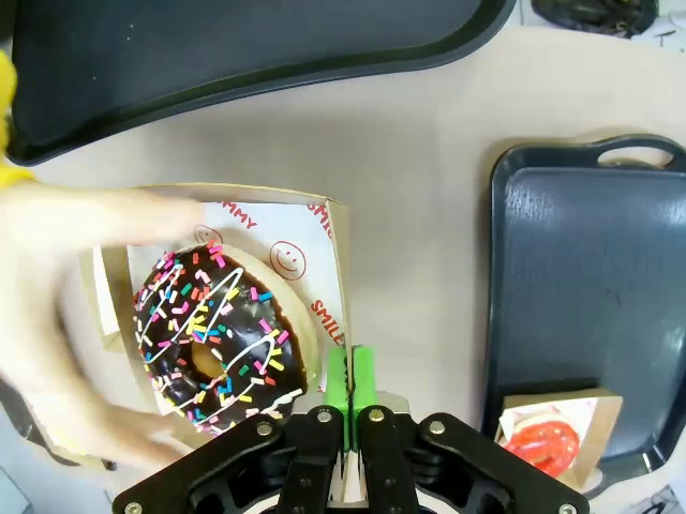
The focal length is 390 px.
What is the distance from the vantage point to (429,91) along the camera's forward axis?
281 millimetres

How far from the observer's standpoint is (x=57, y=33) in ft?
0.958

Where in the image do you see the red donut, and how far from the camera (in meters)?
(542, 441), 0.327 meters

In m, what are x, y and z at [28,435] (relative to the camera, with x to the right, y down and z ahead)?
(-0.580, 0.311, 0.495)

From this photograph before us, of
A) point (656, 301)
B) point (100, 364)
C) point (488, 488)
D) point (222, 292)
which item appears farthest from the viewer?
point (100, 364)

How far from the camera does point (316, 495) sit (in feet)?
0.238

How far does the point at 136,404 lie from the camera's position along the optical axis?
0.427m

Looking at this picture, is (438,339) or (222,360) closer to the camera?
(222,360)

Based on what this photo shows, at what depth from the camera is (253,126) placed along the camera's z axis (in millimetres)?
307

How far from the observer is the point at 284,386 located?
0.151 m

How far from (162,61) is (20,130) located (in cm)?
23.2

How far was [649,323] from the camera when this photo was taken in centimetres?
30.7

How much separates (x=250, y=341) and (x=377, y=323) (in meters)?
0.213

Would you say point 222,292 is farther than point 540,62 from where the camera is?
No

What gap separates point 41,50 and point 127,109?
176 millimetres

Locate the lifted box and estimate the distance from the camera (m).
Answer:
[272, 252], 0.151 m

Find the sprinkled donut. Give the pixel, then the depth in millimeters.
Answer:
(242, 310), 145 millimeters

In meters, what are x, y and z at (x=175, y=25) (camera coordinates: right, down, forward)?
(-0.152, -0.218, 0.282)

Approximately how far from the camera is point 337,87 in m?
0.289

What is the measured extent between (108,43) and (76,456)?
1.910 ft
